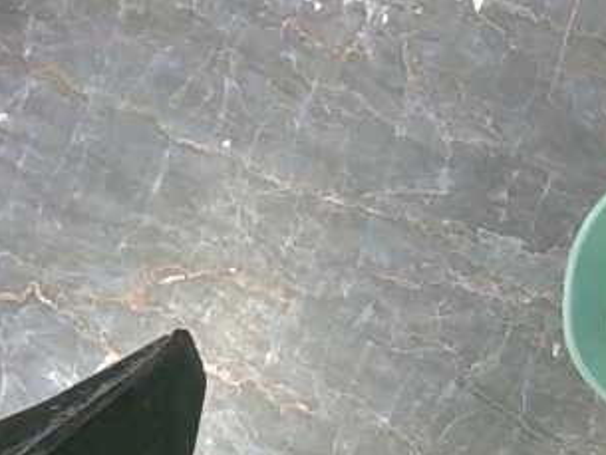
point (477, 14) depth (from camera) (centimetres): 38.0
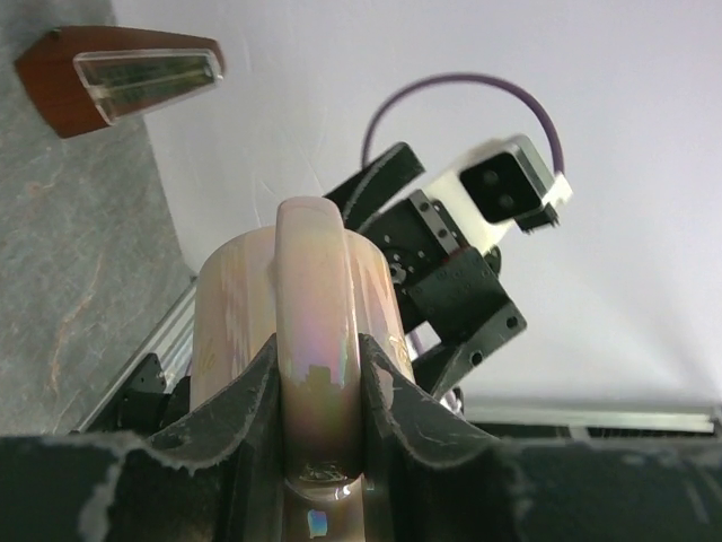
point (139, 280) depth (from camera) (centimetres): 68.9
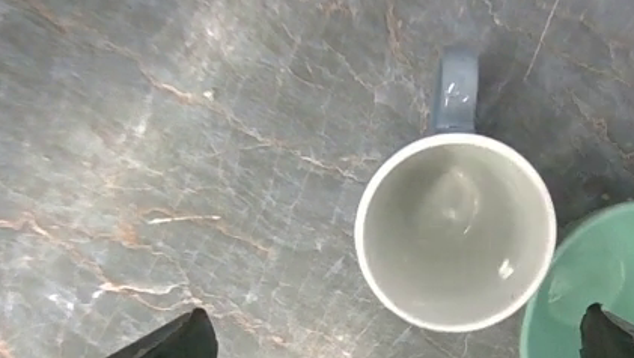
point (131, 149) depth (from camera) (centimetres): 31.5
